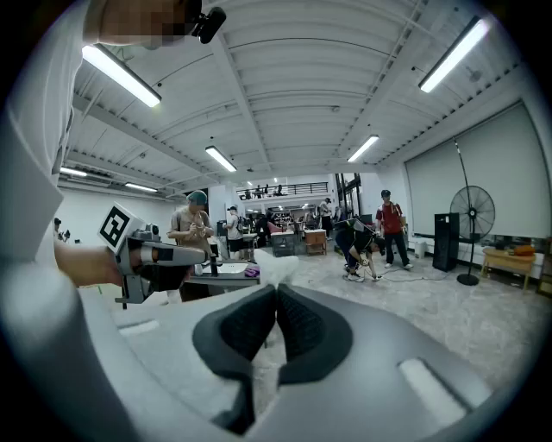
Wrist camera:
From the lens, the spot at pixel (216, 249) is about three hundred eighty centimetres away.
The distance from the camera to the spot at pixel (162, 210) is four hundred fifty-three centimetres.
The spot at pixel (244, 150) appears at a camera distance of two hundred ninety-one centimetres.
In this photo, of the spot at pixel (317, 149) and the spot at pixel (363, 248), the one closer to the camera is the spot at pixel (363, 248).
